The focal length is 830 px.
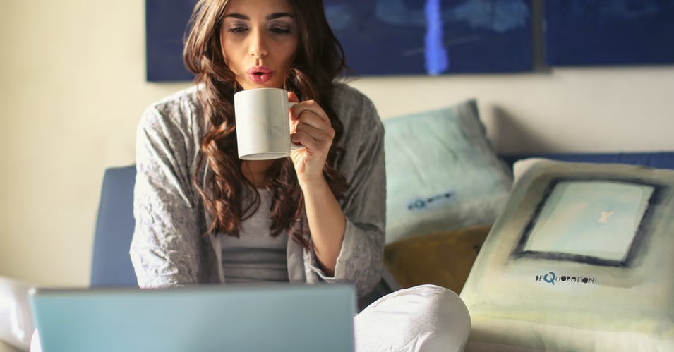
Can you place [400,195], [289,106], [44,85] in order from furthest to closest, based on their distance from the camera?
[44,85] > [400,195] > [289,106]

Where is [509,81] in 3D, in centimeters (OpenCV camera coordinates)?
(50, -27, 242)

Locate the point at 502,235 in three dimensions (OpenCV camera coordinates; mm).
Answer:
(335, 121, 1690)

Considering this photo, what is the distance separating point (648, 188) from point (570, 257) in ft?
0.78

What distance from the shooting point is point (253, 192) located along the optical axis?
177 cm

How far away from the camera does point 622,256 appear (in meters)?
1.54

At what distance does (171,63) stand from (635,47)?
4.39 feet

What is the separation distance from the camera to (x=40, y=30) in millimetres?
2547

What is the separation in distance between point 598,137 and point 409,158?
0.60 m

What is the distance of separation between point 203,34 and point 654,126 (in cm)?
136

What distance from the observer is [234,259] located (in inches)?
70.0

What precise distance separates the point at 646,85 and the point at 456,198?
72 centimetres

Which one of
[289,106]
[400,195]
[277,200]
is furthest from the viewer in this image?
[400,195]

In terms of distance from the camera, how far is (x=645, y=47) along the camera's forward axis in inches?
92.5

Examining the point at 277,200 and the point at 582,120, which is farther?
the point at 582,120

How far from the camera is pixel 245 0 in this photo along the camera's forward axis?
1665 mm

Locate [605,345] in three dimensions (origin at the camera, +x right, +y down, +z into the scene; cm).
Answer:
(46, 29, 142)

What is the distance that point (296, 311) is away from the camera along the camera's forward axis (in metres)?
0.80

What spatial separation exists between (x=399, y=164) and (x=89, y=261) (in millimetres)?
1059

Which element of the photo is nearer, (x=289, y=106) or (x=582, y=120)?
(x=289, y=106)

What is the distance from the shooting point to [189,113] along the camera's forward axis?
1.78 metres

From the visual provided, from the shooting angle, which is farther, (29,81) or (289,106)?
(29,81)

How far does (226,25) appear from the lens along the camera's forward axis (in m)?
1.68
